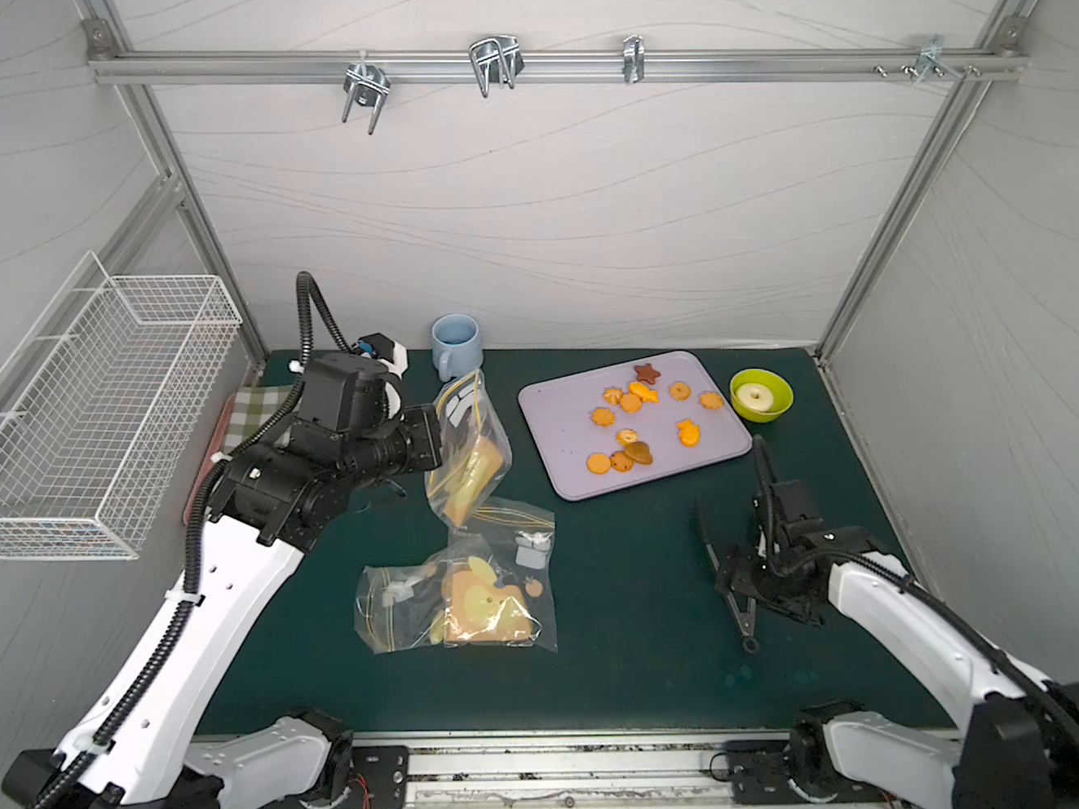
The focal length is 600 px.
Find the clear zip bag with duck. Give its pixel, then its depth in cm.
(463, 595), 86.1 cm
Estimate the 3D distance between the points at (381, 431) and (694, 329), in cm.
82.5
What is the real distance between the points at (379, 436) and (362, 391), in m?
0.074
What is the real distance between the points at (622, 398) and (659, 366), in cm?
12.2
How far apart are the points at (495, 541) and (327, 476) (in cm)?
51.3
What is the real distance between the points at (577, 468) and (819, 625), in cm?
46.6
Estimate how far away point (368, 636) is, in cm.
84.0
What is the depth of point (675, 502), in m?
1.001
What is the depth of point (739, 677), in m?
0.840
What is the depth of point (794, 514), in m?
0.691
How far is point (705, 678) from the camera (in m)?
0.833
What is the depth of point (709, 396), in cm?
115.6
